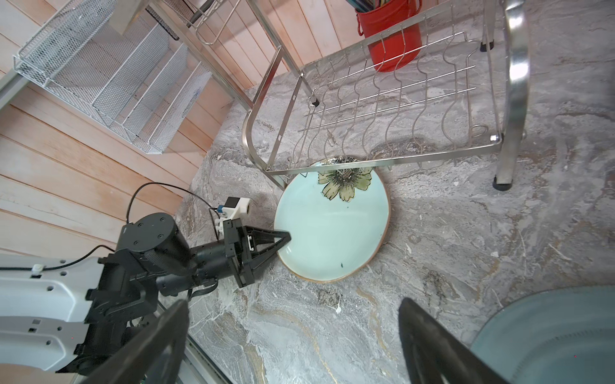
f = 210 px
**After a 600mm push forward along its pointing axis, is the end effector still shy of the red utensil cup? Yes or no?**
no

**After a 70mm push forward along its pointing axis, is the end effector still shy of the grey-blue plate at pixel (547, 340)? Yes or no?**
no

**After a 300mm push forward along its pointing axis, is the end effector still shy of the green-print white plate at pixel (336, 229)? Yes or no?**
no

**Measure the sideways offset of the grey-blue plate at pixel (547, 340) from the jaws. Use millimeters. No need to be exact.**
right: 206

**In the wrist-mounted camera's picture, how far above or below the tool's aim does the red utensil cup appear? Use millimeters. No need to be exact.**
up: 163

**The green-print white plate at pixel (336, 229), left or right of the fingertips, and how much? Use millimeters. No need to be exact.**
right: 69

